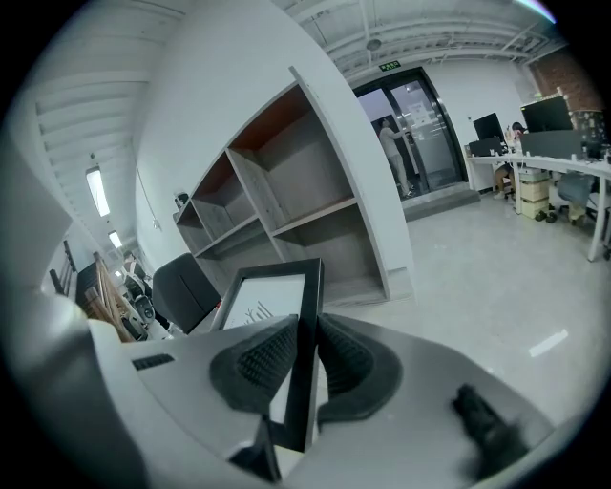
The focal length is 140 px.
Depth estimate for the surface at (257, 160), please.
=> ~41.1 cm
Pick the nearer of the surface at (290, 173) and the surface at (385, 123).
=> the surface at (290, 173)
From this vantage point, how far off is the surface at (393, 267)?
=> ~43.6 cm
how far is it the surface at (290, 173) to the surface at (257, 160)
=> ~11.9 cm
Please verify whether the lens is less than 20 cm from the surface at (329, 260).
=> nope
which one closer to camera, the surface at (320, 275) or the surface at (348, 173)?
=> the surface at (320, 275)
